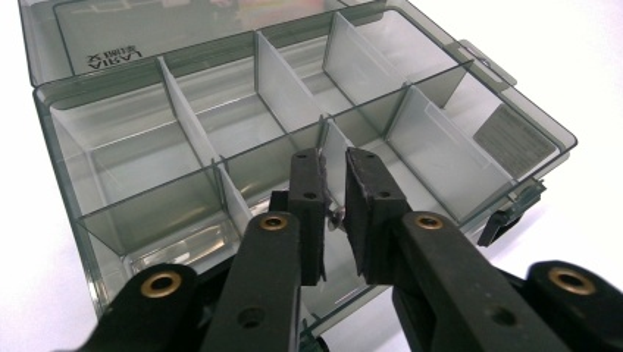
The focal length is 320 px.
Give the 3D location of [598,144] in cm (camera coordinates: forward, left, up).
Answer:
(20.6, -18.7, 2.1)

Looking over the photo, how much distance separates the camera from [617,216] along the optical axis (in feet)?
0.581

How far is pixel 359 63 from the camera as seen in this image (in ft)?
0.578

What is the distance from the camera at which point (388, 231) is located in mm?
75

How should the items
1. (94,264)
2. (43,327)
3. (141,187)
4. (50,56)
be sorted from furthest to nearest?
1. (50,56)
2. (141,187)
3. (43,327)
4. (94,264)

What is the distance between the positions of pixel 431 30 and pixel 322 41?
0.207ft

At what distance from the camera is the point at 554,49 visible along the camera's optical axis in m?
0.260

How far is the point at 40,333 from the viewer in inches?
4.58

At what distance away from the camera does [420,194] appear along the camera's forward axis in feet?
0.550

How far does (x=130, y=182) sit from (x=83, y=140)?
33 millimetres

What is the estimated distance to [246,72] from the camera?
19.0 cm

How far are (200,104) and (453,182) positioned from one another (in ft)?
0.458

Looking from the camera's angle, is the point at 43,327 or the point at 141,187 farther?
the point at 141,187

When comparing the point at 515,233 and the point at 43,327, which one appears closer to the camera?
the point at 43,327

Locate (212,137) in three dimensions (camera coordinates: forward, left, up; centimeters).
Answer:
(17.0, 5.3, 2.1)

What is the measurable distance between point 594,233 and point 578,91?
12.3cm

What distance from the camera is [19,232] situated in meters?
0.134
